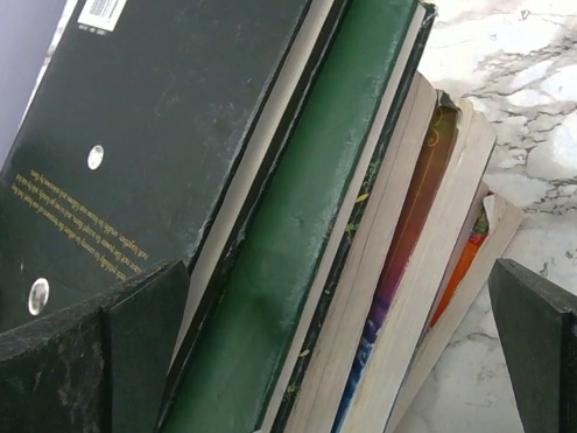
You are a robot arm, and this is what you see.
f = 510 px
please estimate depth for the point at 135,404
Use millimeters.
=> It's roughly 120 mm from the lens.
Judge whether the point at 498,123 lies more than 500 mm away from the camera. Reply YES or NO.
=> NO
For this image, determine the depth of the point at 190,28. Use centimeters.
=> About 18.7 cm from the camera.
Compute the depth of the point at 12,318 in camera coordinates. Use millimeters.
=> 219 mm or so.
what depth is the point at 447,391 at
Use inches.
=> I'd estimate 12.2 in.
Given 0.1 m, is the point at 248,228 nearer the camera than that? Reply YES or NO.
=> NO
